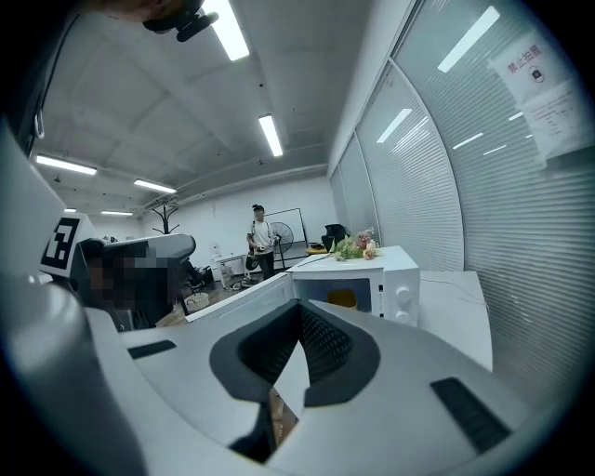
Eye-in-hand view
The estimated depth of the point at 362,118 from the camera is five feet.
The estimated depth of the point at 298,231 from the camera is fourteen feet.
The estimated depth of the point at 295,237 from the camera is fourteen feet.
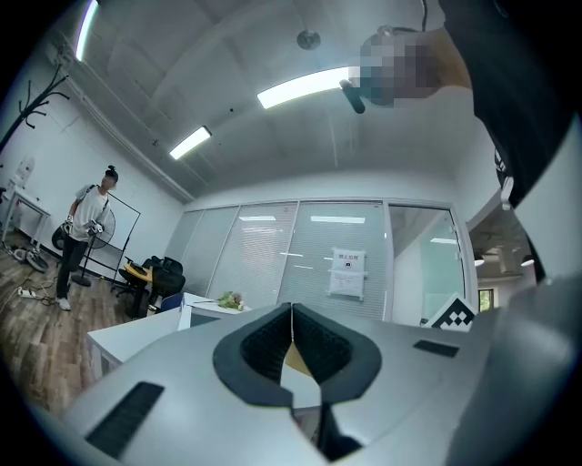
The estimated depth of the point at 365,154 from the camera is seven feet.
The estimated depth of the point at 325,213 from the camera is six feet.
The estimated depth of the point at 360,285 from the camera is four feet.
